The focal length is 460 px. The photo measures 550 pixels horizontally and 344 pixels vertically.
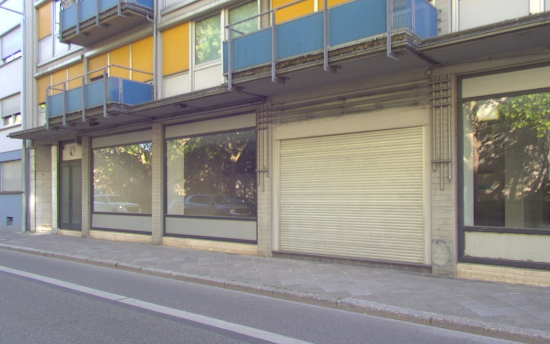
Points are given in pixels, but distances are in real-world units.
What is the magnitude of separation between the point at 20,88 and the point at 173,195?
34.0ft

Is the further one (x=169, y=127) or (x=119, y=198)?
(x=119, y=198)

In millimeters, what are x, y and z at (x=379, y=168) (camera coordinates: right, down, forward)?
(1974, -60, 8963)

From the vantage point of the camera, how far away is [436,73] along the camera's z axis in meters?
8.23

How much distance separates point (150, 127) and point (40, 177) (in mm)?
7617

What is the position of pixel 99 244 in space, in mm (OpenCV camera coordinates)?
(-5341, 2133, 13740)

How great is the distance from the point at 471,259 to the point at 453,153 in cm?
174

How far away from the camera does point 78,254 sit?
1192cm

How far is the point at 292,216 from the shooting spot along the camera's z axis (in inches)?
399

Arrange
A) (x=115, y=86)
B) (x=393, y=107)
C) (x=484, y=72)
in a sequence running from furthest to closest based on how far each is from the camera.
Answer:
(x=115, y=86) → (x=393, y=107) → (x=484, y=72)

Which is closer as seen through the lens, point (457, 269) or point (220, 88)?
point (457, 269)

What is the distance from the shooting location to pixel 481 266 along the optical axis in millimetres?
7701

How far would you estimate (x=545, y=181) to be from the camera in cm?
1408

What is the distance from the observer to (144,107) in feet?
38.8

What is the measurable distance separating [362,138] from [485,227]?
272cm

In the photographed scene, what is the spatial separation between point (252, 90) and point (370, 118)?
255cm

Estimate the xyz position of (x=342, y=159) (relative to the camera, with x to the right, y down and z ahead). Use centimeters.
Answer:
(135, -24, 946)

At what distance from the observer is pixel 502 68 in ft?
25.1

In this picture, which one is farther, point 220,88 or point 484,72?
point 220,88

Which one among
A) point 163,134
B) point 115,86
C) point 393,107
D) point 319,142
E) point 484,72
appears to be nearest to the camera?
point 484,72

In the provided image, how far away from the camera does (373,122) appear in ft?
29.6

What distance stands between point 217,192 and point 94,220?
6.14 metres

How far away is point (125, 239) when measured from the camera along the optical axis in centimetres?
1402
